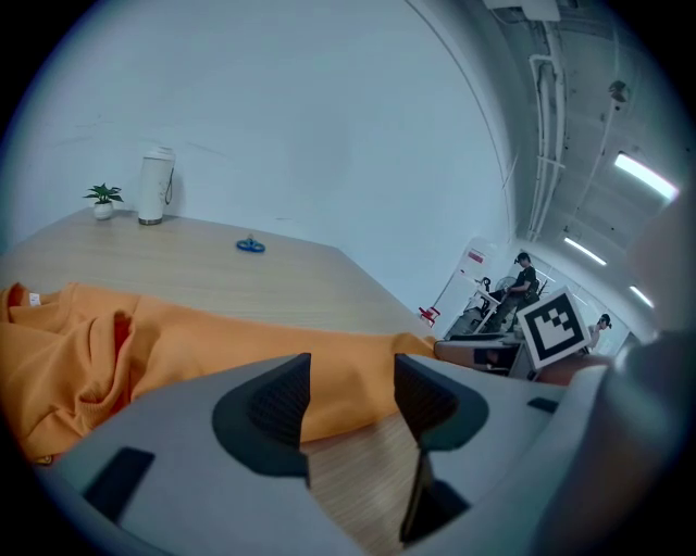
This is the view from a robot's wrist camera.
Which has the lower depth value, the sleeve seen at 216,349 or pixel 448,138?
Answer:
the sleeve seen at 216,349
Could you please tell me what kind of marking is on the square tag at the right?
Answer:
A blocky black-and-white pattern
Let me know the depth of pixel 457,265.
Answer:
1677 millimeters
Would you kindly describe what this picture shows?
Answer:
A two-jawed gripper is over an orange garment on a light wooden table, with a potted plant, a white bottle and a small blue object farther back.
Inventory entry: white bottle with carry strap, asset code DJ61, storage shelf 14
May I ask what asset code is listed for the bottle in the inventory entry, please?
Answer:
DJ61
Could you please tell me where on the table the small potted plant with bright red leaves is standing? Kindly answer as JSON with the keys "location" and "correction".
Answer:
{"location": "at the back left of the table, beside the white bottle", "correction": "the plant's leaves are green, not red"}
